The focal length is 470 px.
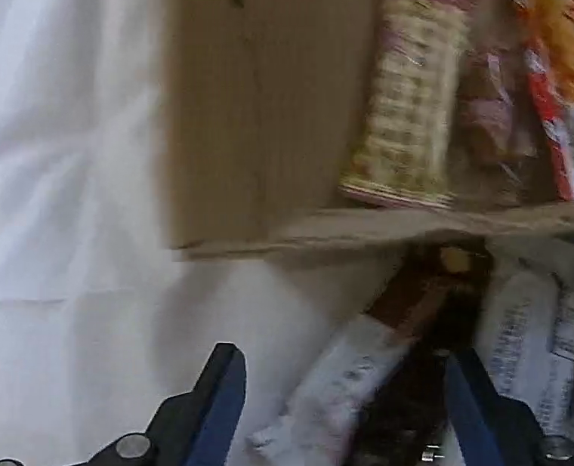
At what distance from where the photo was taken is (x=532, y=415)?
7.9 centimetres

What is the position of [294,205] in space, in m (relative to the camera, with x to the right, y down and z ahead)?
(0.003, -0.009, 0.161)

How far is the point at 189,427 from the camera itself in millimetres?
85

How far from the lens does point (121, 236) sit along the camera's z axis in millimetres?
163

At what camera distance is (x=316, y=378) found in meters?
0.13

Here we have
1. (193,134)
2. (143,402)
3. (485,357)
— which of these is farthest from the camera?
(143,402)

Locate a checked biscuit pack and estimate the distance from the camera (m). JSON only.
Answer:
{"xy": [409, 95], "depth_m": 0.155}

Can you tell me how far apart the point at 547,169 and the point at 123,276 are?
15.5 cm

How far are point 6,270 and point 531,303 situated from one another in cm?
18.9

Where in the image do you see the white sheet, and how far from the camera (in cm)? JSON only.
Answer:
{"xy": [1, 133], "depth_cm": 18.5}

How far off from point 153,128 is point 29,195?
0.199 ft

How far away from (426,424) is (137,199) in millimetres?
125

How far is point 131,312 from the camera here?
0.15 metres

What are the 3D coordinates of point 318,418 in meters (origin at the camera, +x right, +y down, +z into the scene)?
(0.008, 0.054, 0.129)

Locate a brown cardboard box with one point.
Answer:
[220,72]

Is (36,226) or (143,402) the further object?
(36,226)

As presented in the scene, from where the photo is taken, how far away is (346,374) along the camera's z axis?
5.13 inches

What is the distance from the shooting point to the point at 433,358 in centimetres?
12.9

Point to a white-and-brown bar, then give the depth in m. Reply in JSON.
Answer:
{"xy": [341, 390], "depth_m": 0.128}

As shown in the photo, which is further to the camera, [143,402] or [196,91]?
[143,402]

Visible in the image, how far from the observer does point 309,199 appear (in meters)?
0.16
